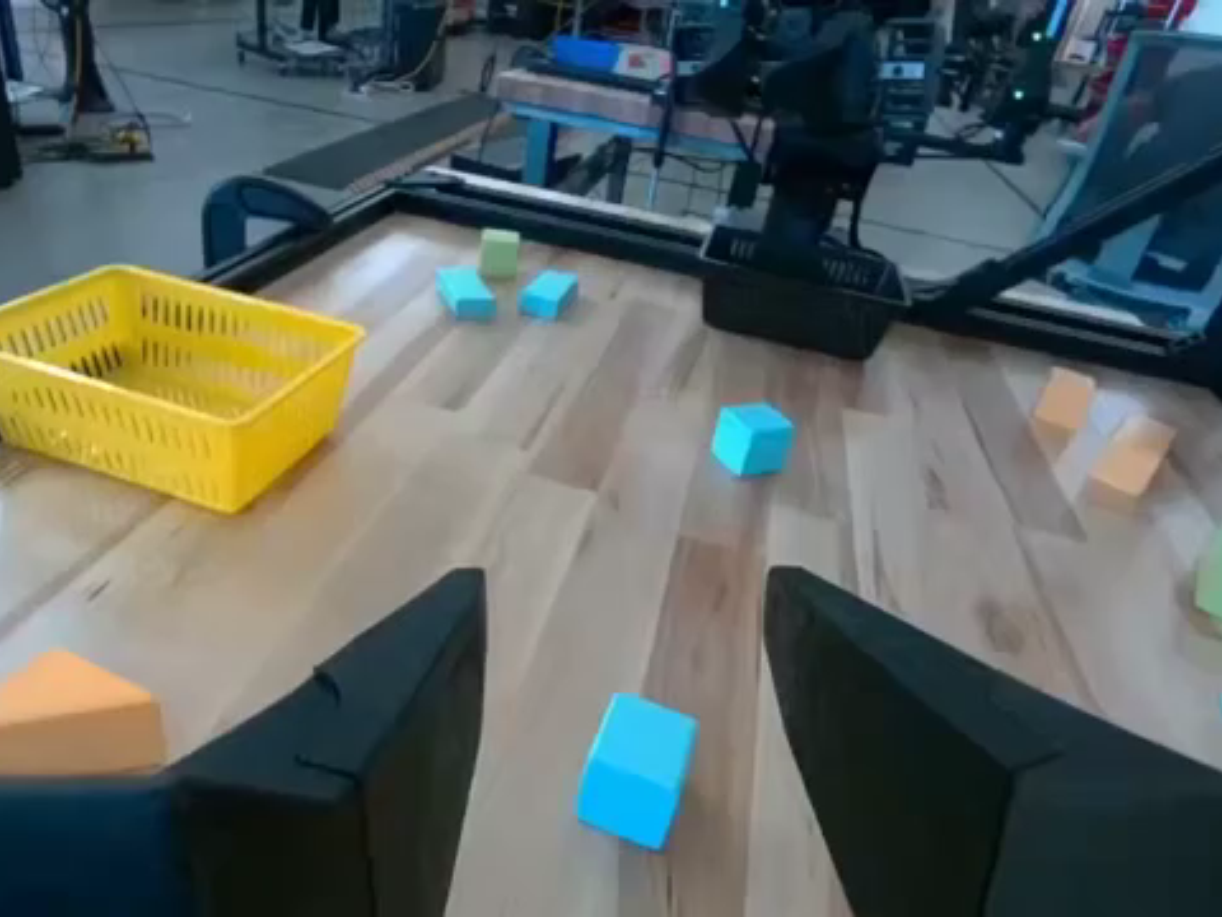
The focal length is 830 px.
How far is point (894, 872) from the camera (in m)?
0.075
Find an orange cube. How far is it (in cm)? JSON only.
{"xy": [67, 722], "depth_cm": 24.1}
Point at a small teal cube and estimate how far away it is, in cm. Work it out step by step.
Pixel: (640, 760)
Opposite edges: (615, 834), (658, 706)
Span in pixels = sqrt((658 - 615)^2 + (834 - 706)^2) = 135 px
Actual span ≈ 4.2 cm
Distance from the camera = focal length * actual span / span in pixels = 830 * 4.2 / 135 = 25.8 cm
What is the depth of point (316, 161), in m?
4.472
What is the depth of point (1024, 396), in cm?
62.9
